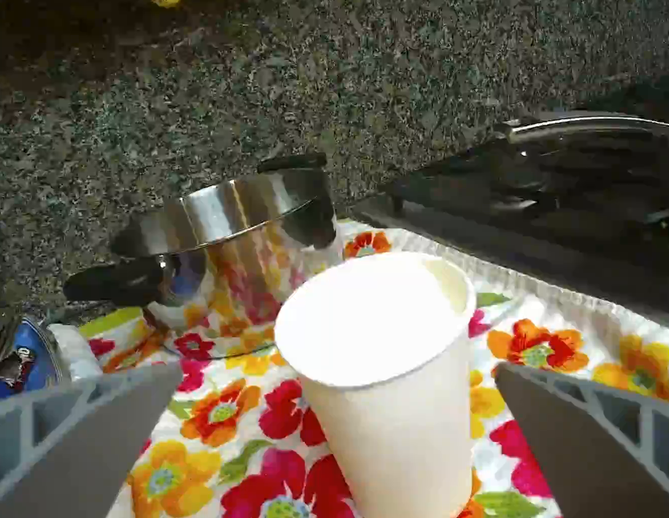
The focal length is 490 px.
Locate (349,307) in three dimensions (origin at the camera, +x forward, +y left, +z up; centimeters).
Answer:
(23.0, -0.8, -2.3)

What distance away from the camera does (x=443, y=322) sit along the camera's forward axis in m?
0.211

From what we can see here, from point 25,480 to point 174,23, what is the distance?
58.0cm

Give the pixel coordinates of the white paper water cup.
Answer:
[384,398]

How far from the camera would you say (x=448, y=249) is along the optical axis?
0.440m

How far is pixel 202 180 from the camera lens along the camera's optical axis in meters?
0.604

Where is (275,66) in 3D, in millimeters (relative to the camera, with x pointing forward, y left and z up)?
(606, 74, 244)

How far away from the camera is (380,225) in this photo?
0.566 m

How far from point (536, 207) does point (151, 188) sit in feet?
1.426

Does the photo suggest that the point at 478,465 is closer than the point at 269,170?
Yes

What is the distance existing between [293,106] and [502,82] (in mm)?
369

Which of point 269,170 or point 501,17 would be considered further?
point 501,17

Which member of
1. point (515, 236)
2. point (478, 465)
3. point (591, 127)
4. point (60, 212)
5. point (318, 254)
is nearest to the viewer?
point (478, 465)

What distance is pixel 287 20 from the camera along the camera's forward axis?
597mm

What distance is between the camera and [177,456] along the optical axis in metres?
0.298

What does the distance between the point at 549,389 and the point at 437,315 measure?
0.397 feet

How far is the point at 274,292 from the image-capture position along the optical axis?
1.181ft

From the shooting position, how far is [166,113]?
564mm
